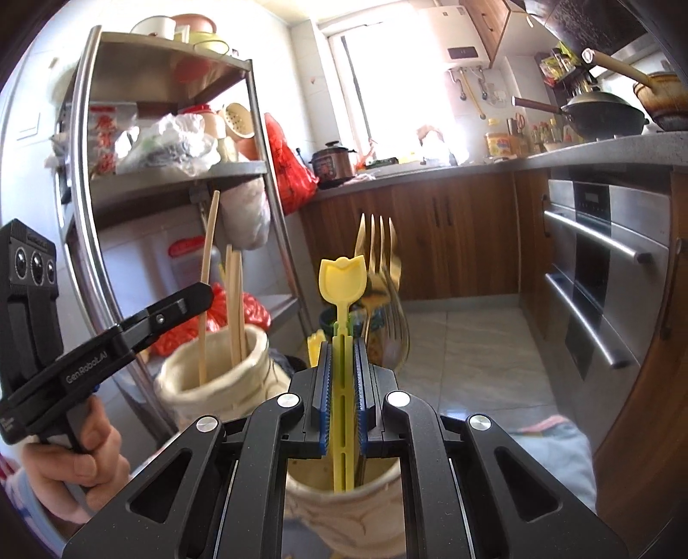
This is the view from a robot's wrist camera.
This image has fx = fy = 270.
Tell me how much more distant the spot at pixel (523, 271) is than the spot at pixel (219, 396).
Close to 1.009 metres.

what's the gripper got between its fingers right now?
a yellow utensil with a tulip-shaped top

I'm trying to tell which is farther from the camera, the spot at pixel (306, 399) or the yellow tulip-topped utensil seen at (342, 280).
Farther: the yellow tulip-topped utensil seen at (342, 280)

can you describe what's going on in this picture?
a black gripper is holding a yellow tulip-topped utensil at a light-colored pot, with forks right behind it and a second pot holding wooden sticks to the left. a hand on the left holds another black device labeled genrobot.ai. behind them are a metal shelf full of bags and bowls, wooden cabinets, a bright window and a counter with pans on it.

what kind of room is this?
a kitchen

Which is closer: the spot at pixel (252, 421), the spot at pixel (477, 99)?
Going with the spot at pixel (252, 421).

